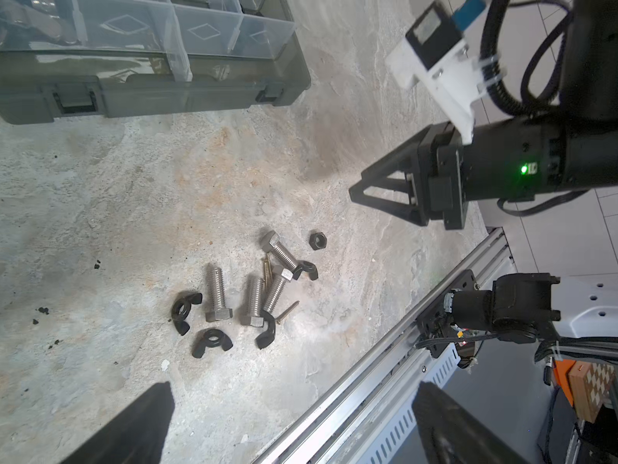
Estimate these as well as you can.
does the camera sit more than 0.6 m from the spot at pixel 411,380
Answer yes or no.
No.
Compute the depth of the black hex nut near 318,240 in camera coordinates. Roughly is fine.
0.36 m.
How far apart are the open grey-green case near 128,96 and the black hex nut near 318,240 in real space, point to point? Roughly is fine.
0.25 m.
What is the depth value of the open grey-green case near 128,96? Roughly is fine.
0.22 m.
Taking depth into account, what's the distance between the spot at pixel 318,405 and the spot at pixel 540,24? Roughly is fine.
0.75 m.
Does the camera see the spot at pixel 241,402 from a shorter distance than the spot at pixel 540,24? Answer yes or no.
Yes.
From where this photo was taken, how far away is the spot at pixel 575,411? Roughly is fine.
0.74 m.
